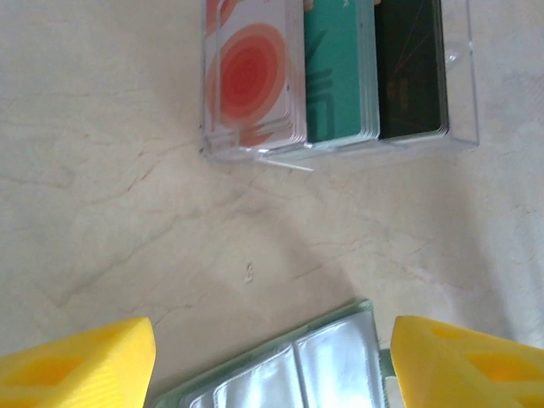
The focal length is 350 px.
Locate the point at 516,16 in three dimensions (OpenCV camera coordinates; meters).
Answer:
(0.333, -0.257, 0.473)

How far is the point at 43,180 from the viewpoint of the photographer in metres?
0.149

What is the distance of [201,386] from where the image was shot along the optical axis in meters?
0.173

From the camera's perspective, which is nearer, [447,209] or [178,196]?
[178,196]

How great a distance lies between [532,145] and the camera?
463 mm

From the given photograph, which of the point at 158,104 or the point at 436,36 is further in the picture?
the point at 158,104

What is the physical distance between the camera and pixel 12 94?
145mm

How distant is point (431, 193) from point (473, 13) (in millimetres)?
244

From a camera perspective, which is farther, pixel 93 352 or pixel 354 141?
pixel 354 141

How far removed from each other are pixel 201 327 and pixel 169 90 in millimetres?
127

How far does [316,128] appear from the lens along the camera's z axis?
0.545ft

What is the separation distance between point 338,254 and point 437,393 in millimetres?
174

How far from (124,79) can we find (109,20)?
29 mm

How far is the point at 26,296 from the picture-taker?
5.57 inches

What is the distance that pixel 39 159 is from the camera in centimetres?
14.8

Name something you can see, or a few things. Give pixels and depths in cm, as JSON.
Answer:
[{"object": "credit cards", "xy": [258, 79], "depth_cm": 16.9}]

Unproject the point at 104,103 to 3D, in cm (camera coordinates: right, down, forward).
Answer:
(-8.0, -4.8, 16.5)

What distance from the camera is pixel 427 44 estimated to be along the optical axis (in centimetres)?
15.7
